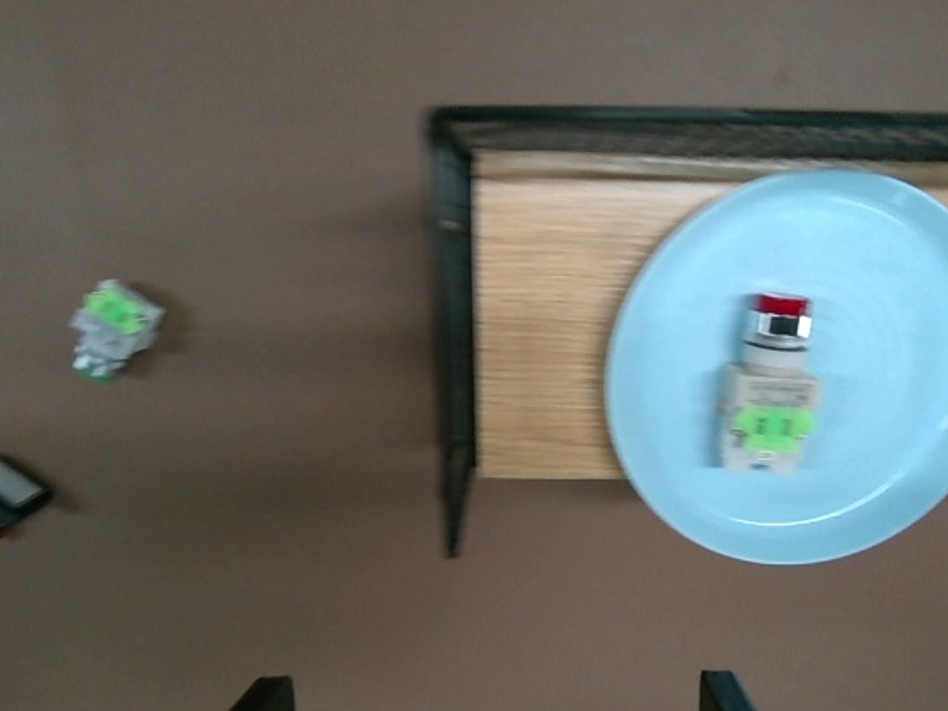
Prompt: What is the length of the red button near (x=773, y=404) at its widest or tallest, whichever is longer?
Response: Approximately 7.8 centimetres

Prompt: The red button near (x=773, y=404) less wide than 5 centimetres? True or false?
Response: True

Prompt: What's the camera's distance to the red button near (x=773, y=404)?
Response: Approximately 29.9 centimetres

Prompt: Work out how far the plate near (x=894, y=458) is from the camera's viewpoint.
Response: Approximately 33.7 centimetres

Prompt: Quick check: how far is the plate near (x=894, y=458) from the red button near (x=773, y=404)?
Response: Approximately 8.6 centimetres

